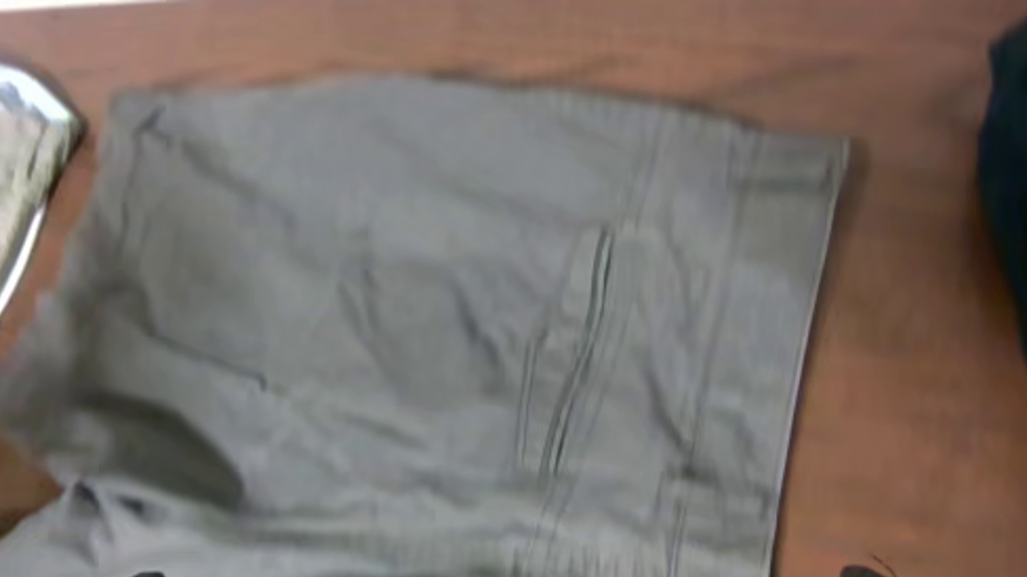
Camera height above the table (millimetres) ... 331
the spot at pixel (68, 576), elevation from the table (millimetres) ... 19
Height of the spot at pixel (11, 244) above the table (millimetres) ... 15
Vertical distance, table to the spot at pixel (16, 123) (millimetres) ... 23
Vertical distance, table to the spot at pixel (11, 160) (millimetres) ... 23
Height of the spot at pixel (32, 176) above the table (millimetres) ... 16
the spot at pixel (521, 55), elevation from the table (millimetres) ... 0
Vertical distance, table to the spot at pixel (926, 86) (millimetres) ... 0
